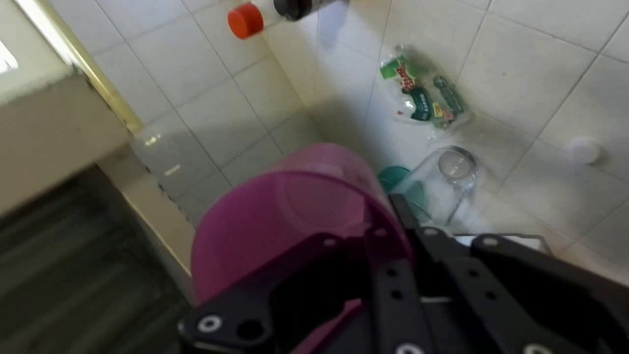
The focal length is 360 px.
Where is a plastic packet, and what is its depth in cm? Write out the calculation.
Location: (424, 95)
Endpoints: (394, 52), (444, 130)
Size in pixels = √((444 − 394)² + (130 − 52)²) = 93 px
Real size ≈ 11.9 cm
Depth = focal length × real size ÷ size in pixels = 360 × 11.9 ÷ 93 = 46.1 cm
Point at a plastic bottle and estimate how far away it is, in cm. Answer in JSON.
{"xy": [249, 26], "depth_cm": 36.8}
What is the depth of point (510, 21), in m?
0.353
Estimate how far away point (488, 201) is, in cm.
50.8
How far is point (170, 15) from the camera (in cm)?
54.0
